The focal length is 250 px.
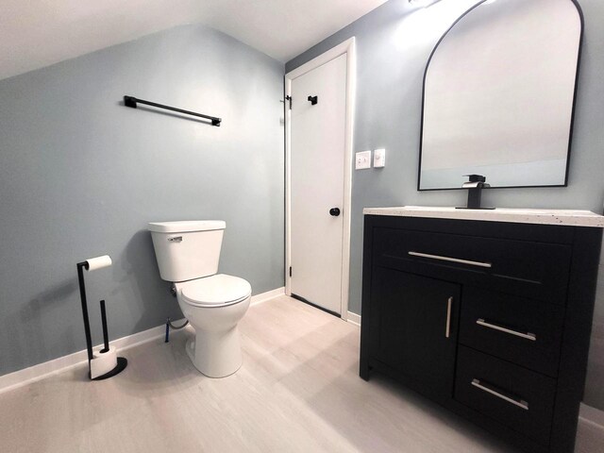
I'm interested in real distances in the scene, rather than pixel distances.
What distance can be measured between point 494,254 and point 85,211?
1.91 metres

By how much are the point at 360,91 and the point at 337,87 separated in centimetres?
20

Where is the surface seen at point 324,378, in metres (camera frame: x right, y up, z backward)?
(0.12, -0.79, -1.27)

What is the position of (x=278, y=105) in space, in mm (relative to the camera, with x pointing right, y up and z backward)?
(-201, 1052, -2131)

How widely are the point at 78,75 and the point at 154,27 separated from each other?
1.67 feet

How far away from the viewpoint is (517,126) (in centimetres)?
111

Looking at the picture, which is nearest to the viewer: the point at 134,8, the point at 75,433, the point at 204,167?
the point at 75,433

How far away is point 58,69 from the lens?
1.21m

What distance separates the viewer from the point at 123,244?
1462 mm

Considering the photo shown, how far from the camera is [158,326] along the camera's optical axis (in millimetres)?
1633

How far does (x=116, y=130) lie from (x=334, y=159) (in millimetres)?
1375

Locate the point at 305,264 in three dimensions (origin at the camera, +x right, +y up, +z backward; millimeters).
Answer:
(29, -335, -2150)

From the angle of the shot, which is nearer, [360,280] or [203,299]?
[203,299]

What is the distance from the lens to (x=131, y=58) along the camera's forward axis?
4.64ft

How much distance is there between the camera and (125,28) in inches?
51.1

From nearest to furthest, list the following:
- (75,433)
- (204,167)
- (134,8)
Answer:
(75,433) < (134,8) < (204,167)

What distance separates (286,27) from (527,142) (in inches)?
63.9

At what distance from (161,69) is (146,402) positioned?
1.83 m

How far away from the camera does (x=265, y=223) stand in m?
2.15

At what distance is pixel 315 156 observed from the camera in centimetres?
197

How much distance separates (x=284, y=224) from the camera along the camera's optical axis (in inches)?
89.7

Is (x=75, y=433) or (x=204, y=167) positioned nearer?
(x=75, y=433)
